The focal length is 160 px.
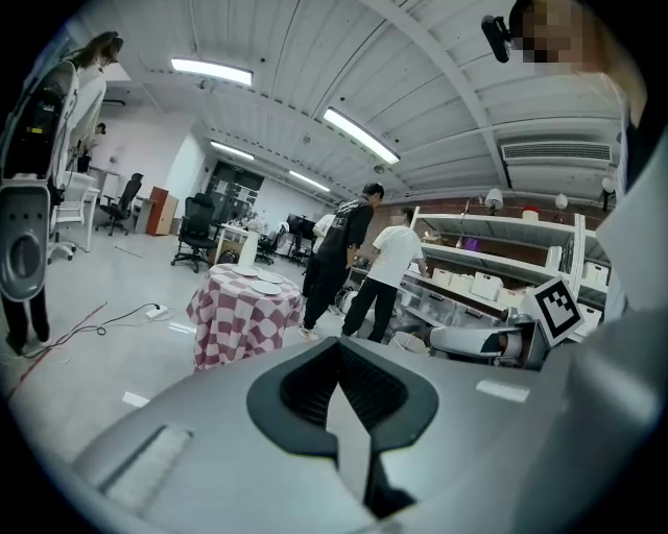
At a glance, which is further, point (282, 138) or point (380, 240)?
point (282, 138)

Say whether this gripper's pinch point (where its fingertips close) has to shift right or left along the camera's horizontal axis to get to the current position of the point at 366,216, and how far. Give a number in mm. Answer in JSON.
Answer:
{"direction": "right", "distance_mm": 257}

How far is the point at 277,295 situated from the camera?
699mm

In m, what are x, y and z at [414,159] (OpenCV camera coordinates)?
(1.374, -1.875, 2.313)

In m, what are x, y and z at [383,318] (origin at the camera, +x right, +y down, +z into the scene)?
(0.485, 0.559, 1.560)

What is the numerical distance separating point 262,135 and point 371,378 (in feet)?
14.572

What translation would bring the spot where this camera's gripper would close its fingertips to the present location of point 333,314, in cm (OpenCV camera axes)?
(-6.1, 72.4, 230.3)

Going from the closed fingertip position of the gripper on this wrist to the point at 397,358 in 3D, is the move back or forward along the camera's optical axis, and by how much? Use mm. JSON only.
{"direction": "back", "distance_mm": 33}

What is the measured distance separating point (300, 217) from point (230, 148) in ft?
9.652

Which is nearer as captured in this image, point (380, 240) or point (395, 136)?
point (380, 240)

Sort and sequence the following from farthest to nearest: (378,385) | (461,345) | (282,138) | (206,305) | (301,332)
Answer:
(282,138) > (301,332) > (206,305) > (461,345) > (378,385)

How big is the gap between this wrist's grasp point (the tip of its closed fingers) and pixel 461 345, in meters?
0.124

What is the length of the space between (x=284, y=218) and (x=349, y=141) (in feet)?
11.269

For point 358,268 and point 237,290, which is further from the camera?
point 358,268

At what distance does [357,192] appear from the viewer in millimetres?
4732

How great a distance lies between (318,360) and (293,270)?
4.445 meters

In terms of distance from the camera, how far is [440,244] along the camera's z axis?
1.905 meters

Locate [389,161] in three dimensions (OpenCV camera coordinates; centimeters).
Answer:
(79.5, -156.5, 205.8)

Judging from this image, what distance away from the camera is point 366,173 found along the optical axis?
3.421m

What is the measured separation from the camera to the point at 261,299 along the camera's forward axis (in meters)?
0.612

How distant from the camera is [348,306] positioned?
2.620 m

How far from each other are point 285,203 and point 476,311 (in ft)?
18.228

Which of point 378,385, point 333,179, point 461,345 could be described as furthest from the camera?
point 333,179

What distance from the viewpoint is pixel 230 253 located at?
2.164 meters

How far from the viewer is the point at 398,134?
188.2cm

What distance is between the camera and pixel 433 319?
158.4 centimetres

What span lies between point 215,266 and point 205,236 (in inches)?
85.57
